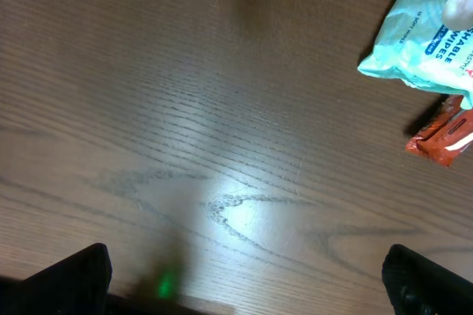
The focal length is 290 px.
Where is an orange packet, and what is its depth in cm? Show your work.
Position in the image: (443, 139)
Opposite edges: (438, 112), (468, 145)
Apparent span = sqrt((468 - 438)^2 + (145 - 112)^2) = 45 px
True span: about 3.5 cm
Distance from the camera = focal length * true span / apparent span = 290 * 3.5 / 45 = 22.6 cm
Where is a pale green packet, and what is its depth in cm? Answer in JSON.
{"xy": [440, 58], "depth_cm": 18.4}
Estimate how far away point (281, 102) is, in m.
0.23
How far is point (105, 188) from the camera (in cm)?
27.4
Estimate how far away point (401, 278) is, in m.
0.08
